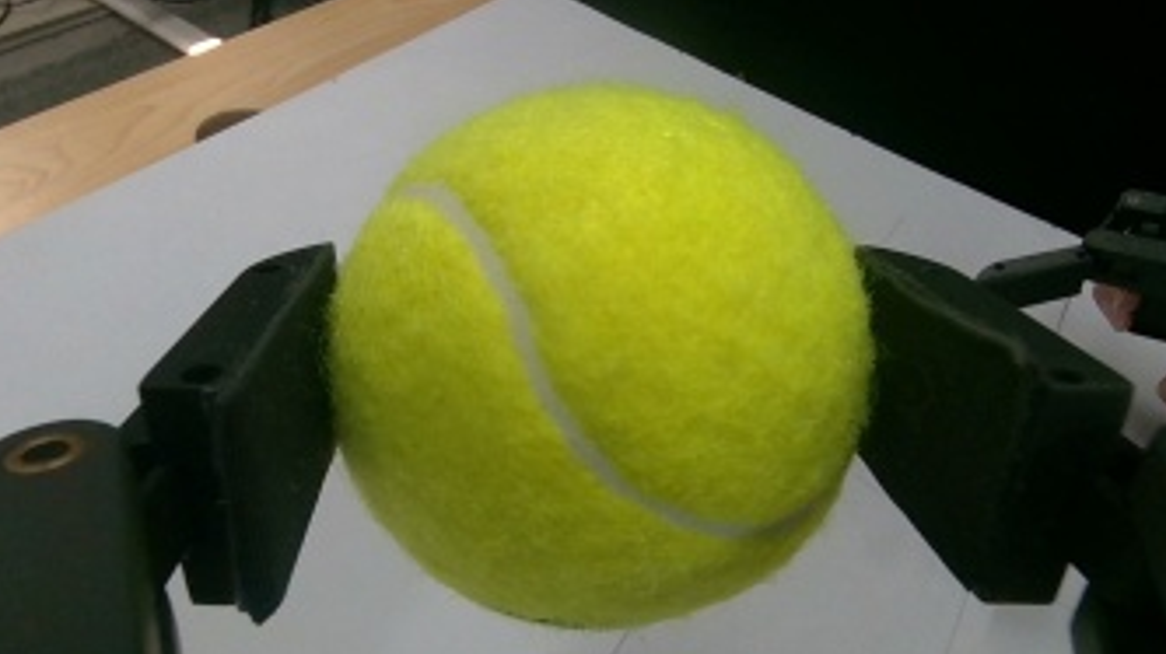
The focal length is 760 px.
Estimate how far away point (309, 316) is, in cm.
9.7
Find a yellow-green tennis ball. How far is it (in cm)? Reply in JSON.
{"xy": [600, 344], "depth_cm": 7.8}
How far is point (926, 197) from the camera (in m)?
0.43
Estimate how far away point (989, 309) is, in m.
0.09
